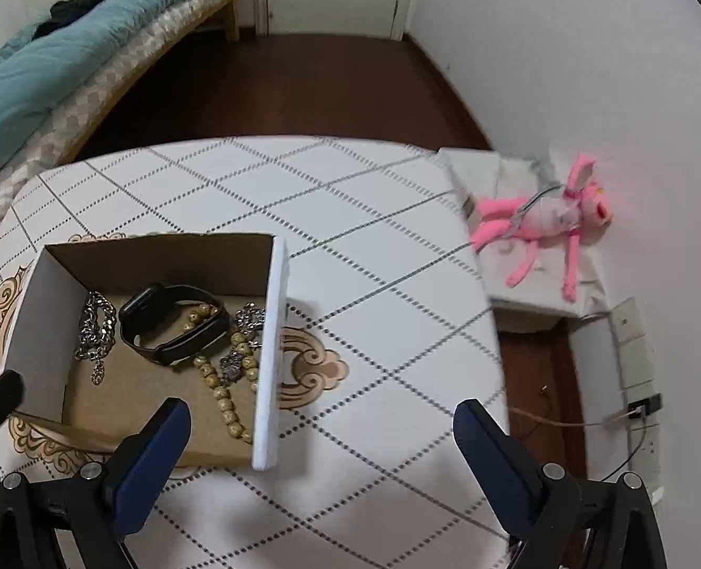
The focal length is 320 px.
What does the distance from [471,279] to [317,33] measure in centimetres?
210.0

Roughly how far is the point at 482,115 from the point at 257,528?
128.4cm

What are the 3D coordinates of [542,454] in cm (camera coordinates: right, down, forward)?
(46.5, 38.2, 58.8)

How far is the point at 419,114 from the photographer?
1.17m

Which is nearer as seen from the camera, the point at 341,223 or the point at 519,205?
the point at 341,223

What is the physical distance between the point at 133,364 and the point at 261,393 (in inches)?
5.03

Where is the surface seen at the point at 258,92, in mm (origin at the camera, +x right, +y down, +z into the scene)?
(-355, -801, 1130)

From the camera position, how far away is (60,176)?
0.27 metres

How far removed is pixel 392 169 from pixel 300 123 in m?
0.88

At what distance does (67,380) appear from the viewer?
16.5cm

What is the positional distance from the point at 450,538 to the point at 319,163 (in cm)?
33.0

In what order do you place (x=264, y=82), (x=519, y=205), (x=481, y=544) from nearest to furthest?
(x=481, y=544) → (x=519, y=205) → (x=264, y=82)

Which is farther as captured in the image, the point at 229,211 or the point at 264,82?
the point at 264,82

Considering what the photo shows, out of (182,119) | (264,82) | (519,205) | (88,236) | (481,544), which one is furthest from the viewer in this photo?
(264,82)

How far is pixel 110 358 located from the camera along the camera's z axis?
18.3cm

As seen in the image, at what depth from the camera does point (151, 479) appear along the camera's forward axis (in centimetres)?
6.4

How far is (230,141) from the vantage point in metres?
0.31

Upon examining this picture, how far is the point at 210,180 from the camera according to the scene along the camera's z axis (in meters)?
0.28

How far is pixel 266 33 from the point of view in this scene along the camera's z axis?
5.091 ft

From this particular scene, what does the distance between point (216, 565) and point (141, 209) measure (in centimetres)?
29.7

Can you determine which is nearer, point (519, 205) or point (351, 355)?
point (351, 355)

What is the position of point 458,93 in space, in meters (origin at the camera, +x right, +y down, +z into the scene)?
(0.477, -0.826, 1.171)

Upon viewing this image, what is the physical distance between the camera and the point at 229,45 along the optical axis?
4.687 feet
